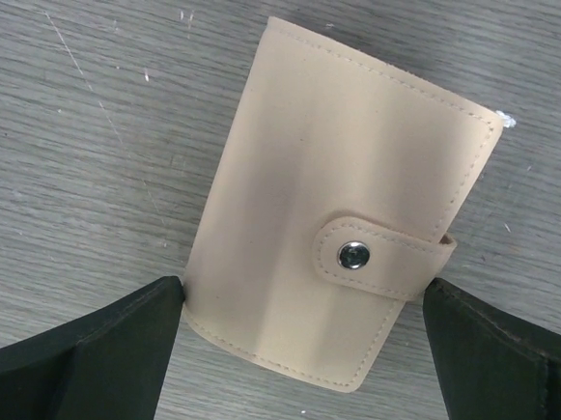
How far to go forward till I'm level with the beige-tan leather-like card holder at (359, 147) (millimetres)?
Estimated 13 mm.

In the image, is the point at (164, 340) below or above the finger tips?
The point at (164, 340) appears below the finger tips in the image.

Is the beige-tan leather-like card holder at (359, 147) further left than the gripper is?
nope

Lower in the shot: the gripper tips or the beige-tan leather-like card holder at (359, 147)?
The gripper tips are lower in the shot.

